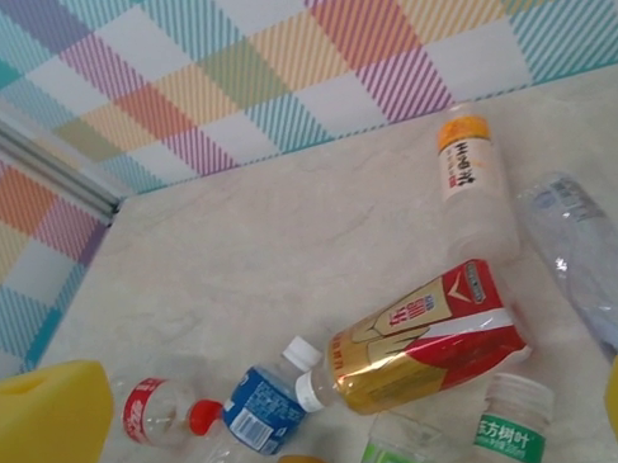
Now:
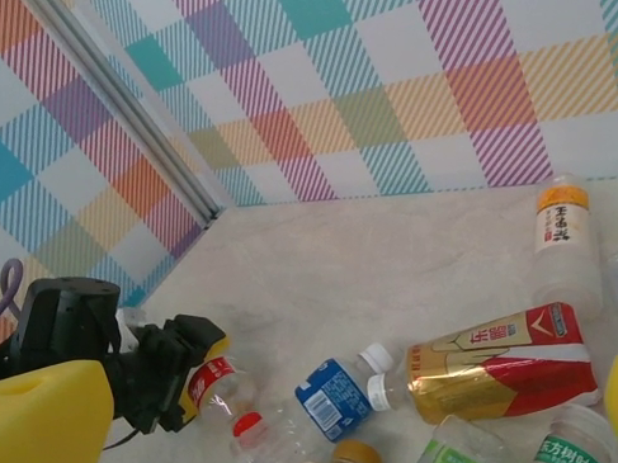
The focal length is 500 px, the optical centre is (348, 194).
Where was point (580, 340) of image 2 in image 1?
[500, 304]
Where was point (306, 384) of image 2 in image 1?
[230, 403]
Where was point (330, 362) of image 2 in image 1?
[251, 372]
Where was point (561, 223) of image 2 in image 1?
[464, 164]
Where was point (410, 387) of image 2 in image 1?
[337, 387]
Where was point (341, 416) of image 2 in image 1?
[273, 429]
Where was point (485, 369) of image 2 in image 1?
[409, 354]
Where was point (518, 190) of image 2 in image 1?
[419, 122]
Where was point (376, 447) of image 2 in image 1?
[318, 451]
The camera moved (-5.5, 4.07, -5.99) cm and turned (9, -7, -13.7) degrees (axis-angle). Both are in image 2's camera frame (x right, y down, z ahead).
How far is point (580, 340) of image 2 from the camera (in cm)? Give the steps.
In image 1: (500, 304)
Lens distortion: small
Corrected for the turn = (500, 304) rotated by (-9, 7, 13.7) degrees = (536, 441)
Shift in y = 441 - 340 = 101 px
Pixels from centre = 441 - 194 = 247 px
Depth = (focal length · move down - pixels from centre · move ahead) / shift = (500 · 4.07 - 247 · (-5.99)) / 101 = (2035 - (-1479.53)) / 101 = 3514.53 / 101 = 34.8 cm
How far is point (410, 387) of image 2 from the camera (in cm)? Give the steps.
In image 1: (337, 387)
Lens distortion: small
Corrected for the turn = (337, 387) rotated by (-9, 7, 13.7) degrees = (340, 482)
Shift in y = 482 - 387 = 95 px
Pixels from centre = 482 - 194 = 288 px
Depth = (focal length · move down - pixels from centre · move ahead) / shift = (500 · 4.07 - 288 · (-5.99)) / 95 = (2035 - (-1725.12)) / 95 = 3760.12 / 95 = 39.6 cm
